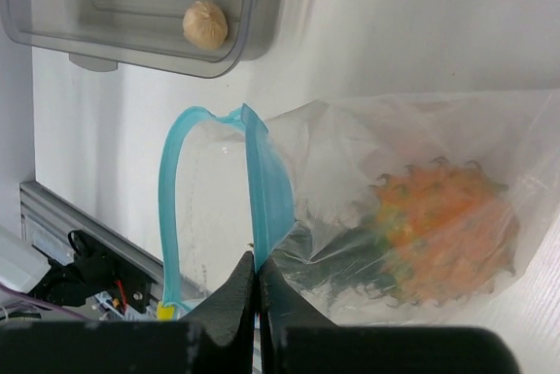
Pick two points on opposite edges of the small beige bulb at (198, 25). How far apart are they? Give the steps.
Physical size ≈ 4.6 cm
Edges: (183, 25), (227, 25)
Apparent size = 227 − 183 = 44 px
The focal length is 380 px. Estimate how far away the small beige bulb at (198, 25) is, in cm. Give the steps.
Distance from the camera = focal length × physical size / apparent size = 380 × 4.6 / 44 = 39.7 cm
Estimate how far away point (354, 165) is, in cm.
35.8
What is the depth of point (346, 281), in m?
0.33
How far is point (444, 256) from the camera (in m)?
0.31
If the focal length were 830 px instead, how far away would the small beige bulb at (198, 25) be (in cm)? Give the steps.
Distance from the camera = focal length × physical size / apparent size = 830 × 4.6 / 44 = 86.8 cm
